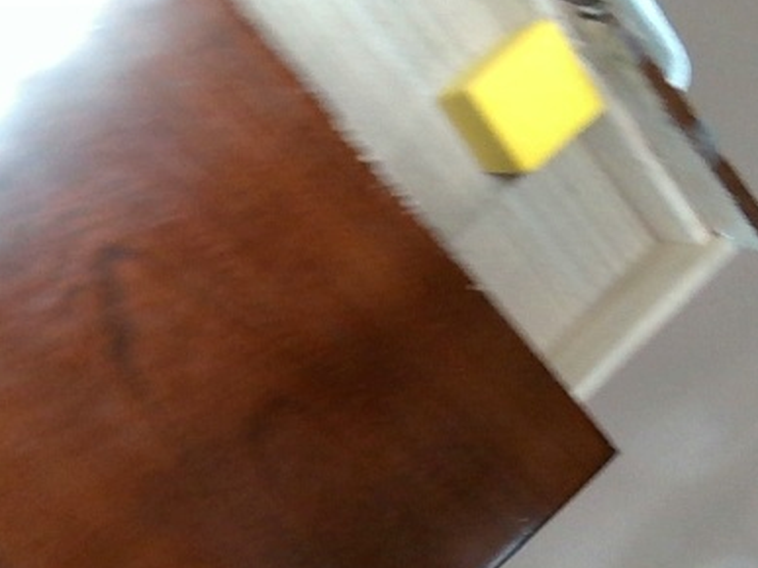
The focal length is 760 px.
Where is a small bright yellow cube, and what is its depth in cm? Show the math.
Position in the image: (518, 104)
Edge pixels: (491, 53), (557, 151)
Apparent size = √((557 - 491)² + (151 - 53)²) = 118 px
Actual size ≈ 5.5 cm
Depth = focal length · actual size / apparent size = 760 · 5.5 / 118 = 35.4 cm
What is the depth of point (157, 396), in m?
0.307
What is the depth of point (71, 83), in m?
0.270
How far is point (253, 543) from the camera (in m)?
0.333
